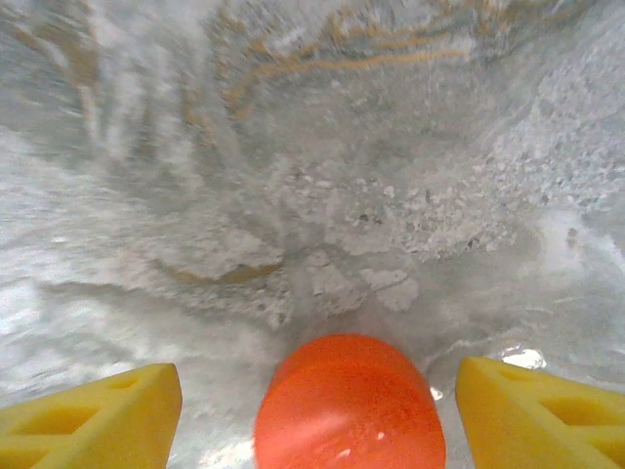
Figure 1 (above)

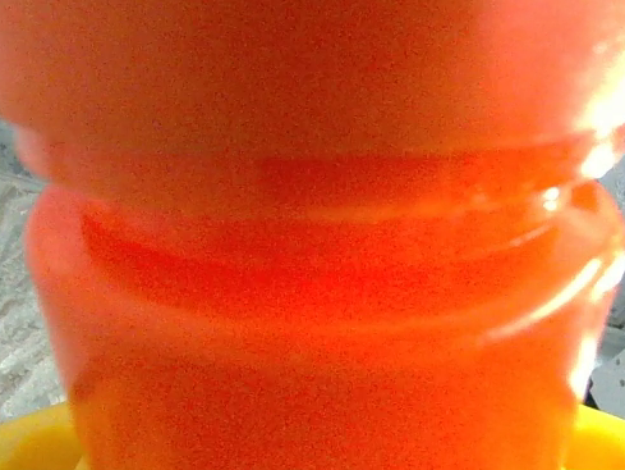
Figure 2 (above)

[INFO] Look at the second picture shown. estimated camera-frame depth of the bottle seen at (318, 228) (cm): 5
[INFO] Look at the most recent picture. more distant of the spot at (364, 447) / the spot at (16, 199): spot at (16, 199)
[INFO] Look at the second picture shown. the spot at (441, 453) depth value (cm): 5
